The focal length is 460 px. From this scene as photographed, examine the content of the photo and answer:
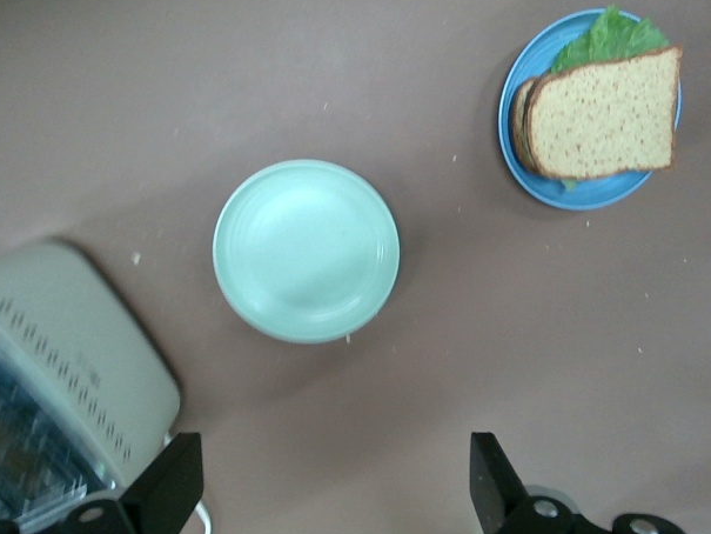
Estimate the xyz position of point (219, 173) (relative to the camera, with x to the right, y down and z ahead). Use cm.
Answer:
(-14.4, -9.9, 48.5)

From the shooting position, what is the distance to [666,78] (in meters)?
0.421

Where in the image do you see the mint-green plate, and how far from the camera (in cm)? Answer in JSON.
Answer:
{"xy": [304, 249], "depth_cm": 50.7}

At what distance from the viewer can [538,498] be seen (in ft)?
0.356

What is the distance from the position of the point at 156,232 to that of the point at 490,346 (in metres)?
0.411

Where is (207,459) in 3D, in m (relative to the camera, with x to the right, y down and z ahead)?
(-0.188, 0.244, 0.578)

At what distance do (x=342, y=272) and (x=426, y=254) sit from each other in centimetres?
9.8

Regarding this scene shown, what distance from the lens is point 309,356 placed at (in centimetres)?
54.9

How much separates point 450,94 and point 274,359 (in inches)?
14.15

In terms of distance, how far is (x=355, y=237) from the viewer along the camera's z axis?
1.656 feet

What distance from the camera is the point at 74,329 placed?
41.6cm

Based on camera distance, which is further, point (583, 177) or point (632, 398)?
point (632, 398)

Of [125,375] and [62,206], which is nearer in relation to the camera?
[125,375]

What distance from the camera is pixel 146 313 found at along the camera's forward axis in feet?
1.711

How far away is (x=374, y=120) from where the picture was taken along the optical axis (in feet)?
1.574

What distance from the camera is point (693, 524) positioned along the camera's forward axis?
0.660 meters

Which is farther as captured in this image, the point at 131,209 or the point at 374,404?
the point at 374,404

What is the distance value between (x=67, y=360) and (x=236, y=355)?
18.8 centimetres
